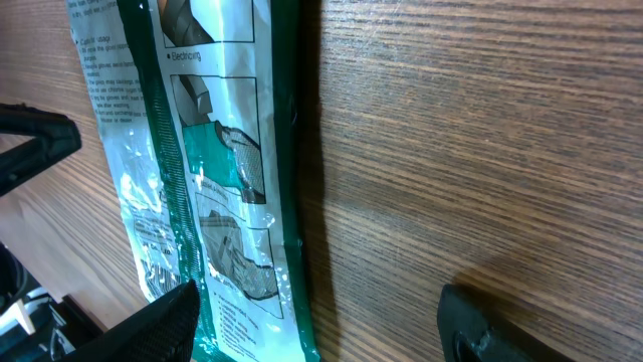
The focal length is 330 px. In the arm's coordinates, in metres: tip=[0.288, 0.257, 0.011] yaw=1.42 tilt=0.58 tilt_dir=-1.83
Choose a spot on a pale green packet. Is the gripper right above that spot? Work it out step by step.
Pale green packet: at (188, 59)
Going straight down, the gripper lands at: (355, 260)
Error right in the picture ≈ -0.056 m
Error up in the picture ≈ 0.065 m
Picture right, in the arm's axes = (cos(yaw), sin(yaw)) = (cos(1.42), sin(1.42)) = (0.150, 0.989)
Picture up, in the arm's axes = (-sin(yaw), cos(yaw)) = (-0.989, 0.150)
Move = error right · picture right + error up · picture up = -0.056 · (0.150, 0.989) + 0.065 · (-0.989, 0.150) = (-0.073, -0.046) m
Goal = tip + move = (0.288, 0.257) + (-0.073, -0.046) = (0.215, 0.211) m
Distance to move = √((-0.073)² + (-0.046)²) = 0.086 m
Lined up (within 0.02 m)? 0.086 ≥ 0.02, so no
